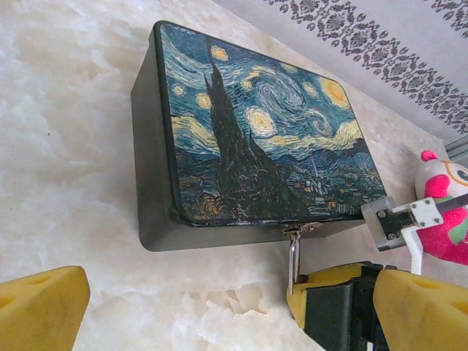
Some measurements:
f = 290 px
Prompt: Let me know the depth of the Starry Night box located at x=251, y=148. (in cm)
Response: Roughly 22.9 cm from the viewpoint.

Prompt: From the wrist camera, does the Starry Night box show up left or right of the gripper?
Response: From what I can see, right.

